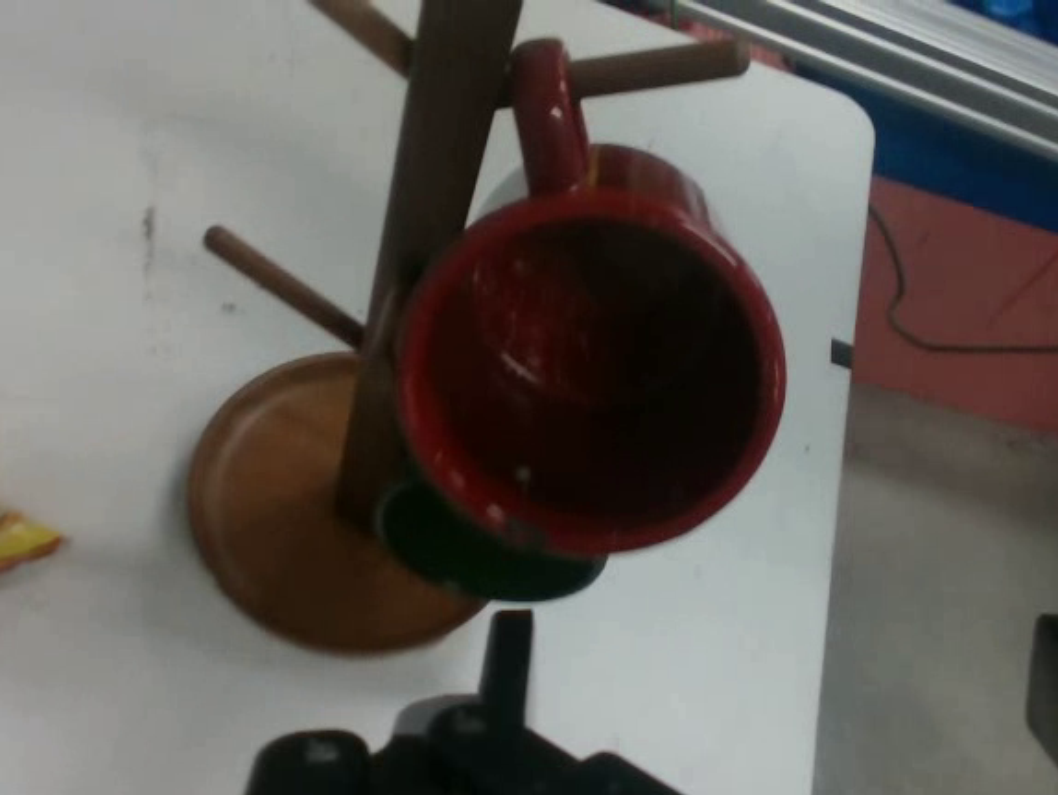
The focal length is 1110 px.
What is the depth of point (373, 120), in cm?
63.0
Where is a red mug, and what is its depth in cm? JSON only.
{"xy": [590, 360], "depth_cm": 37.5}
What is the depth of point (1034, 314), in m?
1.246
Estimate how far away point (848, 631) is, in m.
1.243
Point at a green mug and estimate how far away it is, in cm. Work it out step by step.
Pixel: (483, 556)
Endpoints: (376, 509), (571, 593)
Size in the image = sqrt((571 - 376)**2 + (593 - 509)**2) = 212 px
Real size ~ 8.3 cm
Distance from the camera = focal length * real size / size in the image = 1110 * 8.3 / 212 = 43.5 cm
